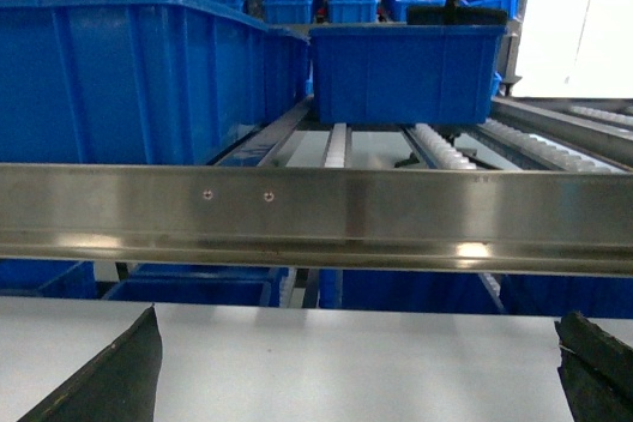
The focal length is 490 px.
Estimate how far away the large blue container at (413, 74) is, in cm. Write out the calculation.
True size ≈ 32.7 cm
Opposite edges: (314, 74), (492, 74)
Size in pixels = 492 - 314 = 178 px
Depth = focal length * true size / size in pixels = 490 * 32.7 / 178 = 90.0 cm
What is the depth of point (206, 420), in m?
0.40
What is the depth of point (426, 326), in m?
0.50
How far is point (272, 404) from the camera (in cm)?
41.7
